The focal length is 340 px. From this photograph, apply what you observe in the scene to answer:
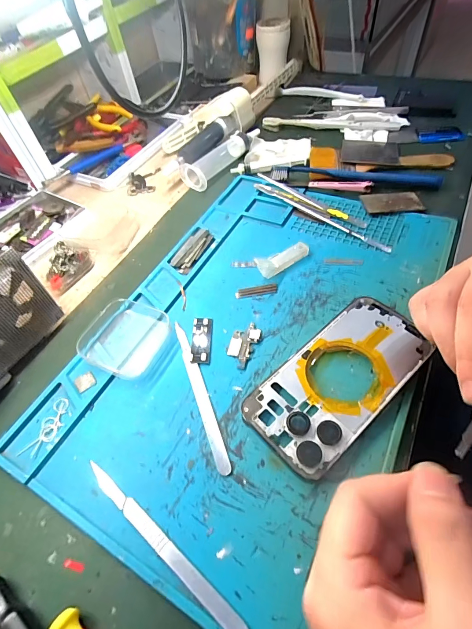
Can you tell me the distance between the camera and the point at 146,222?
15.68 inches

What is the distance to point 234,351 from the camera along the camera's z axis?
0.275 metres

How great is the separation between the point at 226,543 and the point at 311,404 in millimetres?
100

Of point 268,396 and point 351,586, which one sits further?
point 268,396

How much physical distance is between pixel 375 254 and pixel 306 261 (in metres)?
0.066

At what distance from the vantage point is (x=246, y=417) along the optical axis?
236mm

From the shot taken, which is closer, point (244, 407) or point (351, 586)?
point (351, 586)

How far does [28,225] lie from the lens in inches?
15.64

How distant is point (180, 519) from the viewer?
207 millimetres

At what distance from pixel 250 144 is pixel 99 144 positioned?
0.213 metres

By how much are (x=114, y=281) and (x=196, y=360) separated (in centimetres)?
13.6

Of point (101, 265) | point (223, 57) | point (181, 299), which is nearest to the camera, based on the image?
point (181, 299)

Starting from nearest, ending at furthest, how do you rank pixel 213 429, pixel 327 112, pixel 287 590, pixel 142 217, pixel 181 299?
1. pixel 287 590
2. pixel 213 429
3. pixel 181 299
4. pixel 142 217
5. pixel 327 112

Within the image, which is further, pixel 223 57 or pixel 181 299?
pixel 223 57

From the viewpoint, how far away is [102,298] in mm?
330

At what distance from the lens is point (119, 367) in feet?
0.894

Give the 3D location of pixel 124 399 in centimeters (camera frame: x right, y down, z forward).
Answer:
(-8.5, 6.4, 25.8)

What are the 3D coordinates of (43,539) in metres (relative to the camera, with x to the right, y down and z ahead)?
(-0.119, 0.140, 0.210)

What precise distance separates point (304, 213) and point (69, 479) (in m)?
0.319

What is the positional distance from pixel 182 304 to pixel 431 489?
227 millimetres

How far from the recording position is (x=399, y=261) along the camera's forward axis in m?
0.315

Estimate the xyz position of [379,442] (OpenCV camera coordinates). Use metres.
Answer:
(0.095, 0.084, 0.223)

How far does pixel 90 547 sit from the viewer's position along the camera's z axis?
206 millimetres
